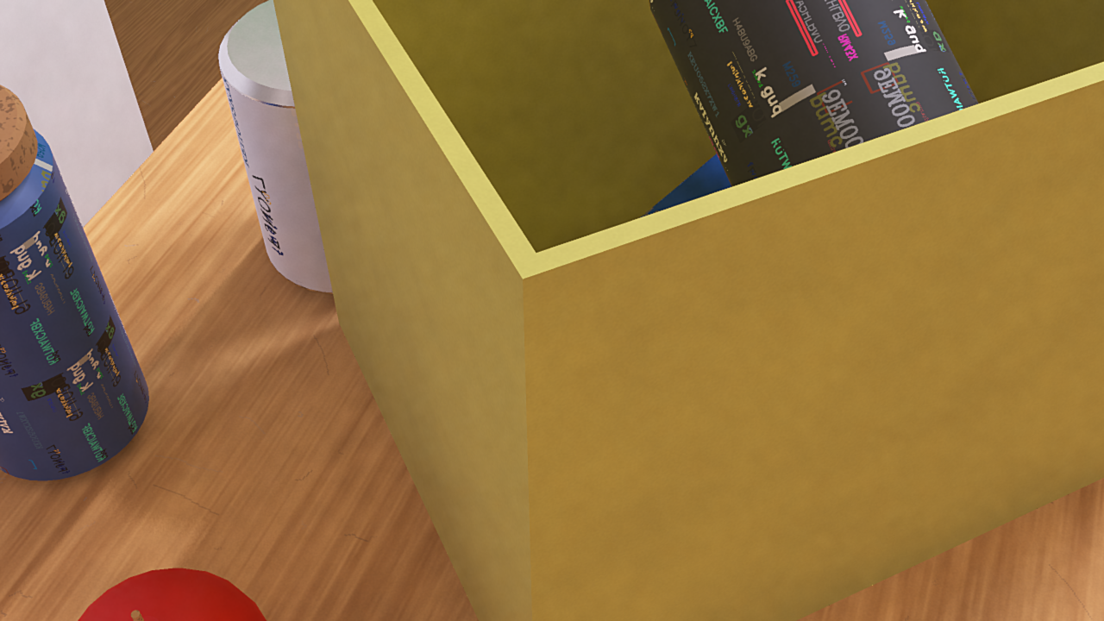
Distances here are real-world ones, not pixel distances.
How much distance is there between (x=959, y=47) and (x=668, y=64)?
0.149 meters

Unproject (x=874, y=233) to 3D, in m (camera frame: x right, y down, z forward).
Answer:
(0.072, -0.017, 0.266)

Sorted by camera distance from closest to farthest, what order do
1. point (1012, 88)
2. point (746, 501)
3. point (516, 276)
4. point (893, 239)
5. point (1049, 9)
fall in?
point (516, 276) < point (893, 239) < point (746, 501) < point (1049, 9) < point (1012, 88)

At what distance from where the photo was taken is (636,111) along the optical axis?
1.612 ft

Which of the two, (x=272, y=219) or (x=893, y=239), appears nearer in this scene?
(x=893, y=239)

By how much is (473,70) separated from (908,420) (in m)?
0.202

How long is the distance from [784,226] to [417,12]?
0.674 feet

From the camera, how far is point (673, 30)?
360 millimetres

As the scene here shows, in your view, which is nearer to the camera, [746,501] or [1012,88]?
[746,501]

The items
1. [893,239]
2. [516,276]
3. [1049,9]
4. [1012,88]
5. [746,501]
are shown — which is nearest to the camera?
[516,276]

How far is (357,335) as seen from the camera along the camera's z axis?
46.6 centimetres

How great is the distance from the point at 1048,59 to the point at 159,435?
389 mm

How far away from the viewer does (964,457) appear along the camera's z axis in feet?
1.249

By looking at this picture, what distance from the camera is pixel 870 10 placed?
32.9 cm

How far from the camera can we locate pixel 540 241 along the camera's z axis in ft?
1.710

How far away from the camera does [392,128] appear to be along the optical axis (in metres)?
0.285

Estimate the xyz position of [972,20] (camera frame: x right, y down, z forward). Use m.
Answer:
(0.184, -0.127, 0.523)

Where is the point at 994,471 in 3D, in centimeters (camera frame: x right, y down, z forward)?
(14.9, 5.4, 40.1)

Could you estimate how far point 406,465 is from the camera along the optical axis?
0.458 metres

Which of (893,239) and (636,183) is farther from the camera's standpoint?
(636,183)

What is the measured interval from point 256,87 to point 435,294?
17.7 cm

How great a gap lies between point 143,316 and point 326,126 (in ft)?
0.601

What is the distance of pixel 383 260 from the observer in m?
0.357
